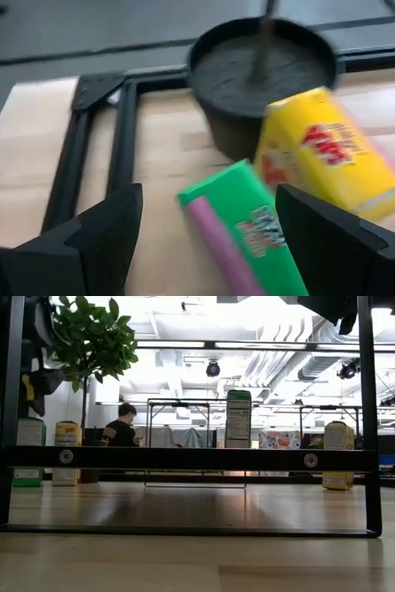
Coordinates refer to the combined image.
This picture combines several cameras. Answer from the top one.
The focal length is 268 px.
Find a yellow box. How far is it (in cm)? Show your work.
Position in the image: (332, 152)
Opposite edges: (268, 105), (377, 221)
Span in pixels = sqrt((377 - 268)**2 + (221 - 105)**2) = 159 px
Real span ~ 8.2 cm
Distance from the camera = focal length * real span / span in pixels = 268 * 8.2 / 159 = 13.8 cm
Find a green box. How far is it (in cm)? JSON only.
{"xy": [243, 230], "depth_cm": 11.9}
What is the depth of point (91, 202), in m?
0.272
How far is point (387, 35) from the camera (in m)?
1.709
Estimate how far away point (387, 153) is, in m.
0.269
